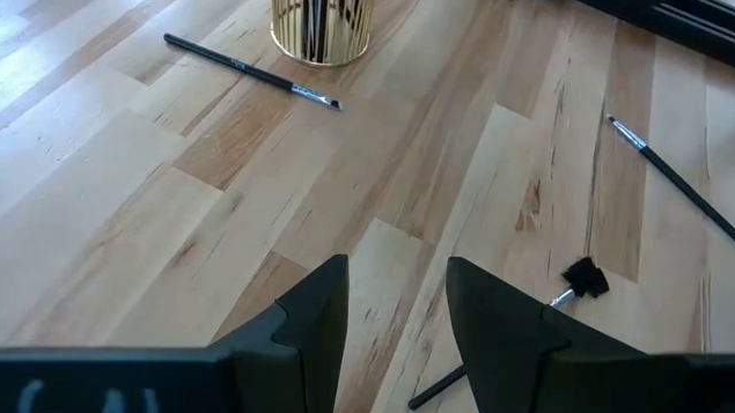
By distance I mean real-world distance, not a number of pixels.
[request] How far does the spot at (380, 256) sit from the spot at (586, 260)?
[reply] 137 millimetres.
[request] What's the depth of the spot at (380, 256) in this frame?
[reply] 227 millimetres.
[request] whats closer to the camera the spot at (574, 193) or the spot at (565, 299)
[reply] The spot at (565, 299).
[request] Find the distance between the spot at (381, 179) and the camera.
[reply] 253 millimetres.
